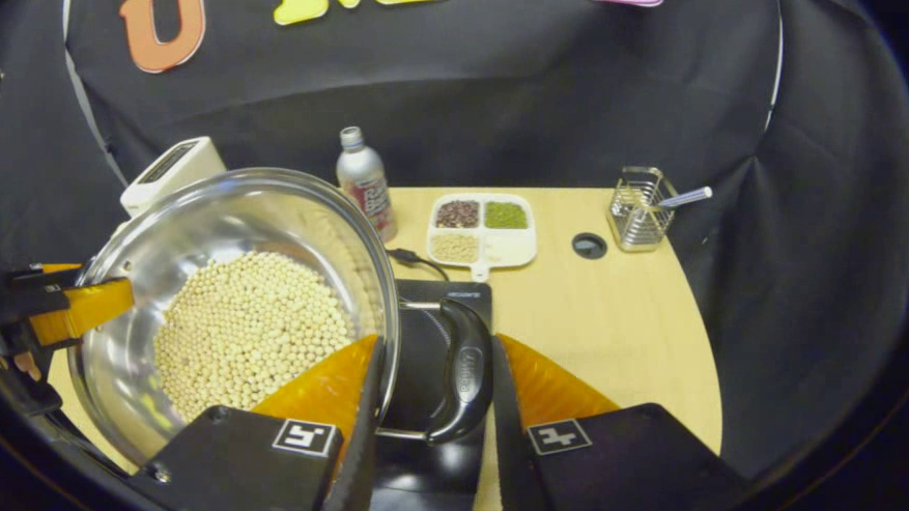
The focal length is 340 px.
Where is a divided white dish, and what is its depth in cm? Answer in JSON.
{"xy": [482, 229], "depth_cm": 50.0}
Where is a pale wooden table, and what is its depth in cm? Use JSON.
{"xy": [624, 328], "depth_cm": 33.4}
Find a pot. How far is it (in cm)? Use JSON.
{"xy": [235, 302], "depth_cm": 21.9}
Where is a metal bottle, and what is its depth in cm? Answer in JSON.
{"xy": [365, 182], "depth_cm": 44.4}
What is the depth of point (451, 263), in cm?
45.1
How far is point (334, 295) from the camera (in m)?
0.22
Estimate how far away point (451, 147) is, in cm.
69.7
